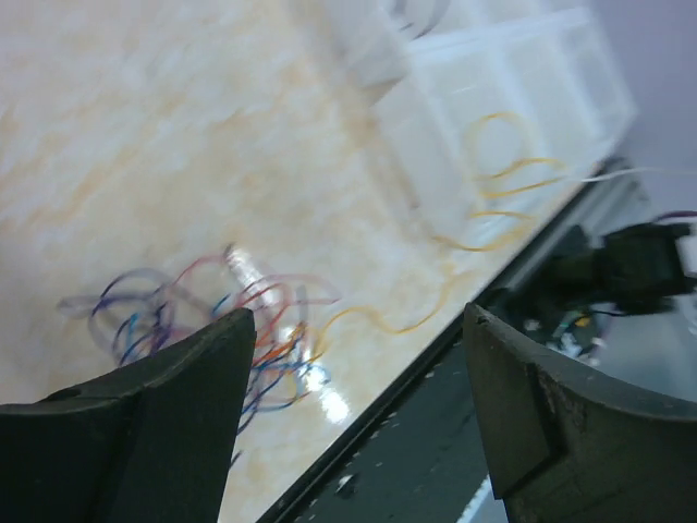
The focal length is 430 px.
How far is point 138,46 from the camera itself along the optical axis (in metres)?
0.31

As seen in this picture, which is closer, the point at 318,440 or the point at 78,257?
the point at 78,257

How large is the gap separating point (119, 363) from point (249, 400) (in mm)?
91

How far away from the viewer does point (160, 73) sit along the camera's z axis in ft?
1.04

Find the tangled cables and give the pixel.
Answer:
(267, 321)

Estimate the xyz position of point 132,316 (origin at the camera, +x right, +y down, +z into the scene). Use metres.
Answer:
(-0.145, 0.036, 0.277)

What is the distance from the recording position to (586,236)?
0.57m

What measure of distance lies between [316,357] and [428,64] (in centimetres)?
26.2

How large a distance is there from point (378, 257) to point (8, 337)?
0.27 metres

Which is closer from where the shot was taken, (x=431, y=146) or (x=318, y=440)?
(x=318, y=440)

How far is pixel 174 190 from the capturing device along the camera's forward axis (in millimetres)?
307

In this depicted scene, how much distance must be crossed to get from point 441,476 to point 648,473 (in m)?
0.36

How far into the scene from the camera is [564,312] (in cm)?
50.3

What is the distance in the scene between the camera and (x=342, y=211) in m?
0.38

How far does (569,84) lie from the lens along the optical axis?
0.48m

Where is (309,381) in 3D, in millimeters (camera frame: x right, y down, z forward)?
(-35, 94, 333)

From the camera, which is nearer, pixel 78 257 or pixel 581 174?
pixel 78 257

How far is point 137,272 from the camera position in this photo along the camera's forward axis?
28.4 cm
